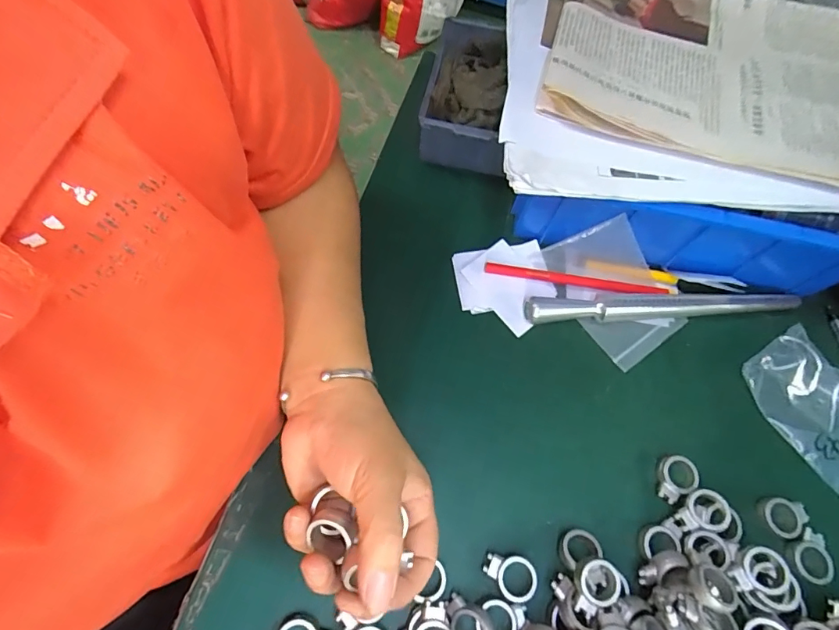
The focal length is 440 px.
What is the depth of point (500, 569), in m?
0.280
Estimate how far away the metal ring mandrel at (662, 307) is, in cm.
35.9
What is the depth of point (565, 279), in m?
0.366
